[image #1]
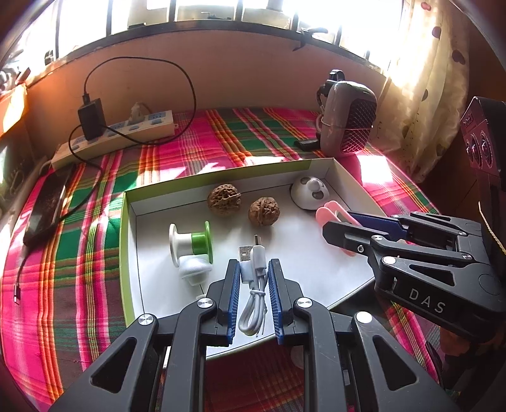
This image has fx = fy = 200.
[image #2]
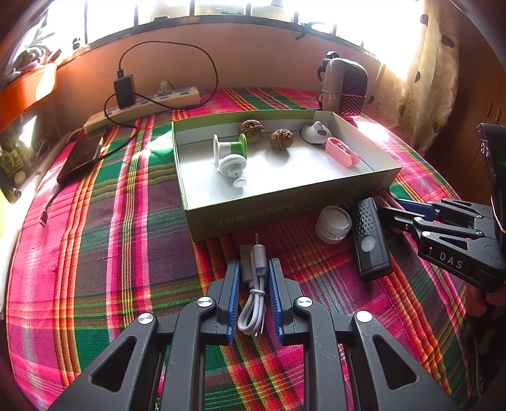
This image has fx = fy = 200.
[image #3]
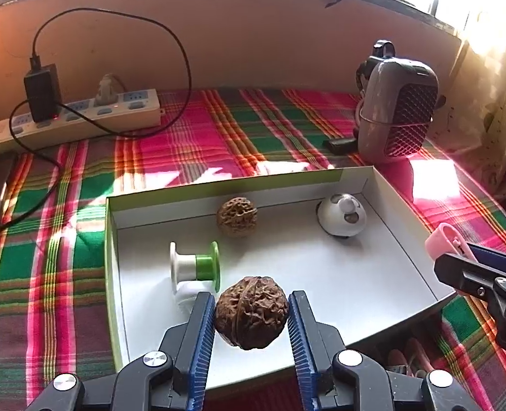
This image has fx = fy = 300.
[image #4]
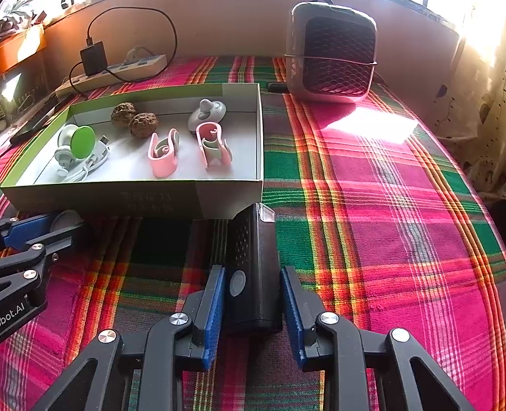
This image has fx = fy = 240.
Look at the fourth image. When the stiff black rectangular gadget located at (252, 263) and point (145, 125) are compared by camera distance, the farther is point (145, 125).
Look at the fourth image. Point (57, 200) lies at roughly 14 centimetres from the camera.
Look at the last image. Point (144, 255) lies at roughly 13 centimetres from the camera.
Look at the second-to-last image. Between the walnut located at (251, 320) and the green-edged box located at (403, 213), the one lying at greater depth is the green-edged box.
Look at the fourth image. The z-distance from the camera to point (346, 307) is 12 centimetres.
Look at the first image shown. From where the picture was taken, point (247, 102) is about 41 centimetres away.
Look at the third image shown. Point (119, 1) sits 33 centimetres from the camera.
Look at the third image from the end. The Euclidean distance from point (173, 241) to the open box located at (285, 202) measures 9 centimetres.
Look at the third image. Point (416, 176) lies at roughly 35 centimetres from the camera.
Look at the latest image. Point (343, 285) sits 12 centimetres from the camera.
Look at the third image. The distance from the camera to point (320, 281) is 22 centimetres.
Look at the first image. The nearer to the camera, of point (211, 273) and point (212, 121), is point (211, 273).
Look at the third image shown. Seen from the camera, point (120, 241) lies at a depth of 22 centimetres.
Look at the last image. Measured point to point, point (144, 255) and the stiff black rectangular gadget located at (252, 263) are 7 centimetres apart.
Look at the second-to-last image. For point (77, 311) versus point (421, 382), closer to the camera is point (421, 382).
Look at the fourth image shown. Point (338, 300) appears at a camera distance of 12 centimetres.
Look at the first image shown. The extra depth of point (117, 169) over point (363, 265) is 6 centimetres.
